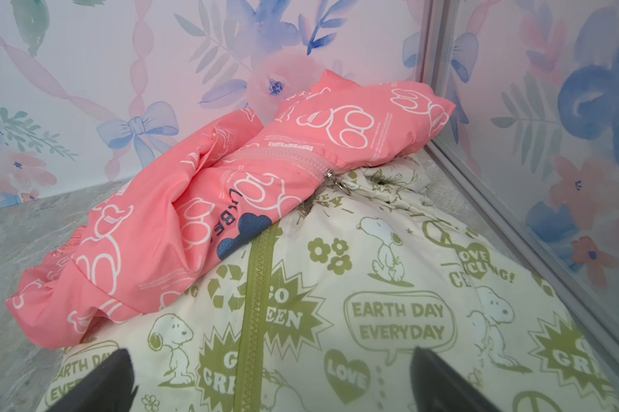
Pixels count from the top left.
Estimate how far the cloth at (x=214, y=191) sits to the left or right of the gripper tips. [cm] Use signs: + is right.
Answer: -4.3
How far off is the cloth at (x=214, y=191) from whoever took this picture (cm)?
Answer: 22.6
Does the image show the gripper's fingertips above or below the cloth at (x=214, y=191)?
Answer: below
